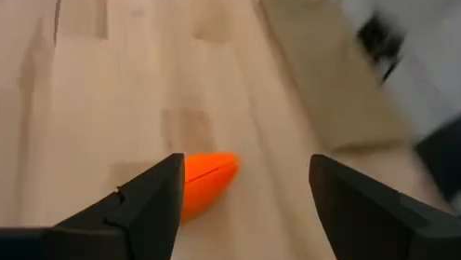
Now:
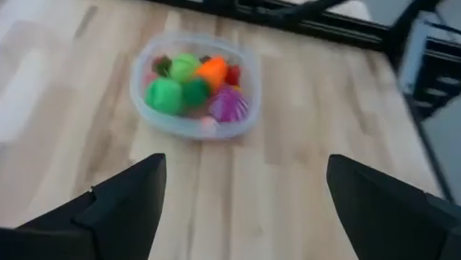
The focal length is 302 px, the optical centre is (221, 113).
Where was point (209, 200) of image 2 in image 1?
[73, 2]
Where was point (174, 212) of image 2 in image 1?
[27, 5]
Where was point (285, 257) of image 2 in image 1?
[160, 49]
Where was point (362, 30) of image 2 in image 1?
out of view
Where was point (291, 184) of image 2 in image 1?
[168, 3]
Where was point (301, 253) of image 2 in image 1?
[177, 47]
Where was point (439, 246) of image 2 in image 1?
on the gripper
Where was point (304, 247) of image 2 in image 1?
[180, 44]
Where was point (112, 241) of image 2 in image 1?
on the gripper
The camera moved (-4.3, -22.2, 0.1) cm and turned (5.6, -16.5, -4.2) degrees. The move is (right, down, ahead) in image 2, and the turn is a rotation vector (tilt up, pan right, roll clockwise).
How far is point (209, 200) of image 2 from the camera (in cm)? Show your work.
In image 1: (73, 2)
Lens distortion: small
Without the rotation = (73, 2) rotated by (-5.6, 16.5, 4.2) degrees = (179, 36)
Parallax in y = 36 − 200 = -164 px
Pixels from centre = 36 − 113 = -77 px
Depth = (focal length × move down − pixels from centre × move ahead) ÷ parallax = (302 × (-22.2) − (-77) × 0.1) ÷ (-164) = (-6704.4 − (-7.7)) ÷ (-164) = -6696.7 ÷ (-164) = 40.8 cm
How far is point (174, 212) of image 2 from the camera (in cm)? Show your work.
In image 1: (27, 5)
Lens distortion: small
Without the rotation = (27, 5) rotated by (-5.6, 16.5, 4.2) degrees = (143, 39)
Parallax in y = 39 − 212 = -173 px
Pixels from centre = 39 − 113 = -74 px
Depth = (focal length × move down − pixels from centre × move ahead) ÷ parallax = (302 × (-22.2) − (-74) × 0.1) ÷ (-173) = (-6704.4 − (-7.4)) ÷ (-173) = -6697 ÷ (-173) = 38.7 cm
